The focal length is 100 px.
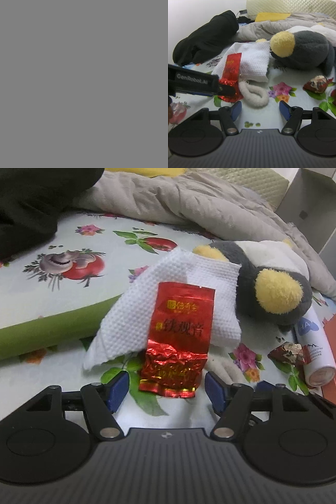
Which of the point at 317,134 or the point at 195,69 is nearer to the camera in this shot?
the point at 317,134

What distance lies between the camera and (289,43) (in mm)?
144

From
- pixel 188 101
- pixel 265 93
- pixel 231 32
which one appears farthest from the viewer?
pixel 231 32

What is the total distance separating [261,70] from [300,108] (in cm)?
12.7

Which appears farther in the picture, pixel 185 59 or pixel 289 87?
pixel 185 59

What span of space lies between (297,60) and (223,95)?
0.153 m

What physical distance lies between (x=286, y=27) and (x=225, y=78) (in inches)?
15.91

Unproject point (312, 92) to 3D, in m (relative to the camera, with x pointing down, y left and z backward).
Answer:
(0.020, -0.127, -0.172)

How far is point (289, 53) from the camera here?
0.157 meters

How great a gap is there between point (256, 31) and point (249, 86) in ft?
1.381

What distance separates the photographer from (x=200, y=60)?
1.318 ft

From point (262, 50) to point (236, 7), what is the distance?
2.018 metres

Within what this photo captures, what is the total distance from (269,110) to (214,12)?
1841mm

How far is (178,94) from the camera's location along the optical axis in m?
0.252

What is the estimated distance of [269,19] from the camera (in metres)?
1.229

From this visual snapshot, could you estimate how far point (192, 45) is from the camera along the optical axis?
39.8cm

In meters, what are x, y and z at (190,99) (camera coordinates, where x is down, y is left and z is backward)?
(0.044, 0.173, -0.225)

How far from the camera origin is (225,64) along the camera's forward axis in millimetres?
216

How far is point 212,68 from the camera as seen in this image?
336 millimetres

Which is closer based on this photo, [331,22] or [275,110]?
[275,110]

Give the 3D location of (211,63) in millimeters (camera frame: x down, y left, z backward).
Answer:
(-83, 173, -373)

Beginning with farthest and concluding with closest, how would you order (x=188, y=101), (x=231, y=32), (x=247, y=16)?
(x=247, y=16), (x=231, y=32), (x=188, y=101)

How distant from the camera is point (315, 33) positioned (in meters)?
0.150
